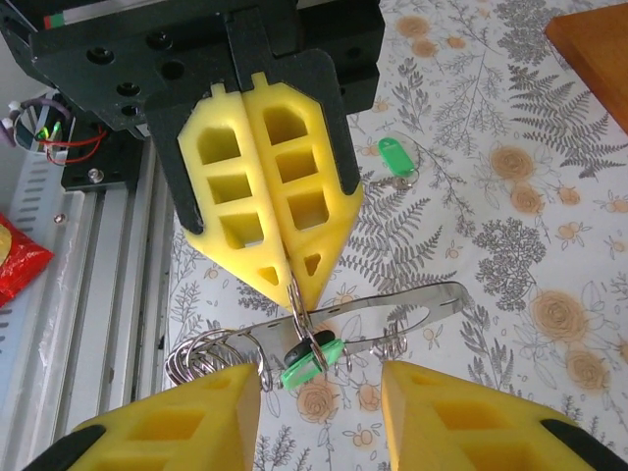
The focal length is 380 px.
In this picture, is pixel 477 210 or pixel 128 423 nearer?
pixel 128 423

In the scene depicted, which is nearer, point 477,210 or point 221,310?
point 221,310

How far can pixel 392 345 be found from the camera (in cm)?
29.1

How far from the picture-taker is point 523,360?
28.3 centimetres

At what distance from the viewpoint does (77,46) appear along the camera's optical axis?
9.8cm

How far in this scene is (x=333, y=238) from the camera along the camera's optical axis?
0.353ft

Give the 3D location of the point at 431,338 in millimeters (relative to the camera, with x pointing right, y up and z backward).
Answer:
(88, -79, -293)

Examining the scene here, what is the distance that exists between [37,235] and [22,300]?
0.061 metres

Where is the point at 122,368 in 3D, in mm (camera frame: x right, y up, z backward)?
(-150, -103, -293)

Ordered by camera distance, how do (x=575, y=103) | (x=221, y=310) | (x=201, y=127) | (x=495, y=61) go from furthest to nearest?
1. (x=495, y=61)
2. (x=575, y=103)
3. (x=221, y=310)
4. (x=201, y=127)

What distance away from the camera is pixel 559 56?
42.8 cm

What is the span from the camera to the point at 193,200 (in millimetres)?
103

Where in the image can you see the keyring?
[391, 344]

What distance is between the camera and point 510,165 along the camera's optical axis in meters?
0.363

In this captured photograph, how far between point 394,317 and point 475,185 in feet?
0.488

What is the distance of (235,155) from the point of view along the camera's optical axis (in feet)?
0.360

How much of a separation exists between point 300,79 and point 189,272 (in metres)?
0.255

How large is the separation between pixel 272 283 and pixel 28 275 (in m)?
0.309
